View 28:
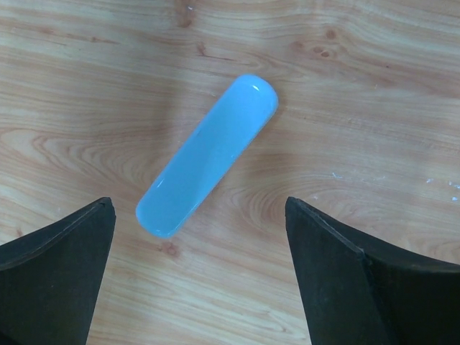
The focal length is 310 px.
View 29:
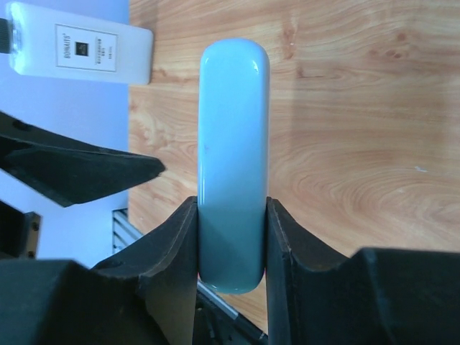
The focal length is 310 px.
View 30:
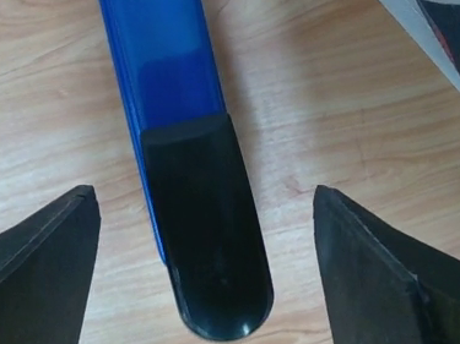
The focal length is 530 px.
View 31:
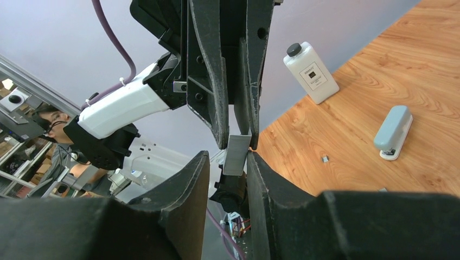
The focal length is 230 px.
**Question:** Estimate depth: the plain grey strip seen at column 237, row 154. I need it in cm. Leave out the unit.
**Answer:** 14

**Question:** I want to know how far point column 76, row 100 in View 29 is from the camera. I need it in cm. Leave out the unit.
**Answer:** 51

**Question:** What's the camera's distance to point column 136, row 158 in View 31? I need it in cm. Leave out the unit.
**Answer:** 45

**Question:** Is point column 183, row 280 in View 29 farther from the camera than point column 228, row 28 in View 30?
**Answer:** No.

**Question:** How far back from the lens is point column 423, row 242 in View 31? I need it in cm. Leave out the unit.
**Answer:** 3

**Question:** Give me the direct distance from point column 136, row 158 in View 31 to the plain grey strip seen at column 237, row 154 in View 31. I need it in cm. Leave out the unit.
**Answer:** 36

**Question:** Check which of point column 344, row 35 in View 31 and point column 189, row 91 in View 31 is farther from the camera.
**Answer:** point column 344, row 35 in View 31

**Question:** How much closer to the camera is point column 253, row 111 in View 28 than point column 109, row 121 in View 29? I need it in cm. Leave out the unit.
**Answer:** 39

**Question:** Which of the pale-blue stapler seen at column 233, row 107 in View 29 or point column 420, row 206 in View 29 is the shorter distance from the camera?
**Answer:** pale-blue stapler seen at column 233, row 107 in View 29

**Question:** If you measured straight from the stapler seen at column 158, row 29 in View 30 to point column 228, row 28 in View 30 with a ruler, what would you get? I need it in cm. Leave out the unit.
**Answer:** 5

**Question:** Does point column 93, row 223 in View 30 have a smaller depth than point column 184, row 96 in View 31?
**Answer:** Yes.

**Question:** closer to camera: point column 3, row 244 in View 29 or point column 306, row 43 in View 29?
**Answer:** point column 3, row 244 in View 29

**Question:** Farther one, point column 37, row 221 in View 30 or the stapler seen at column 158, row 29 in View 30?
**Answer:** stapler seen at column 158, row 29 in View 30

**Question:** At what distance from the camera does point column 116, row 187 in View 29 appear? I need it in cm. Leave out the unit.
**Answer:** 20

